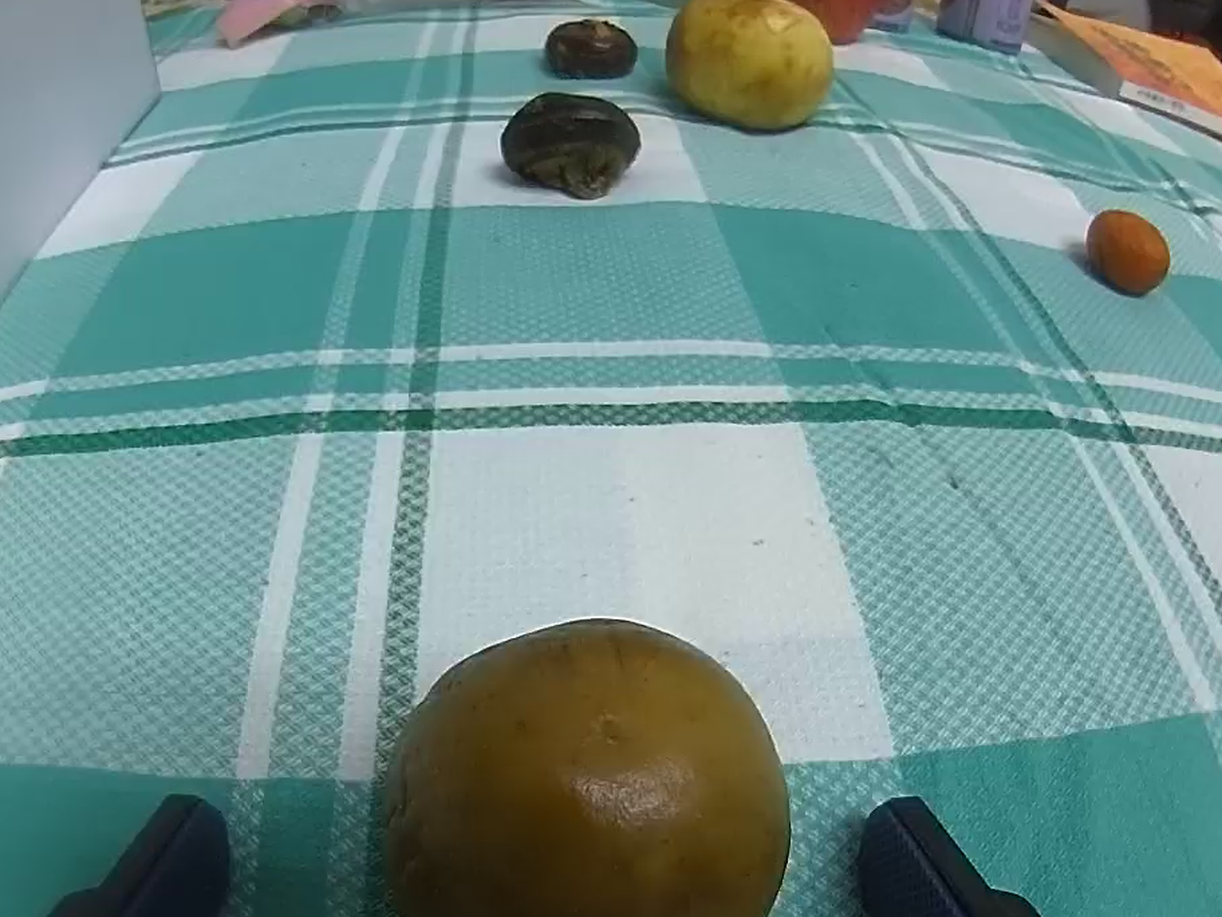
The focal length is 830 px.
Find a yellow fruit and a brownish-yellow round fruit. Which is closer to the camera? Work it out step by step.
Yellow fruit: pixel (745, 54), depth ≈ 24.2 cm
Brownish-yellow round fruit: pixel (588, 786), depth ≈ 7.9 cm
Compare the depths: 7.9 < 24.2
Answer: brownish-yellow round fruit
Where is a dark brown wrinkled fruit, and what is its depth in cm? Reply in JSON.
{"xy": [574, 145], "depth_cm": 21.7}
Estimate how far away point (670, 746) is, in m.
0.08
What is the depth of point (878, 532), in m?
0.15
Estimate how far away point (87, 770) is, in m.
0.12
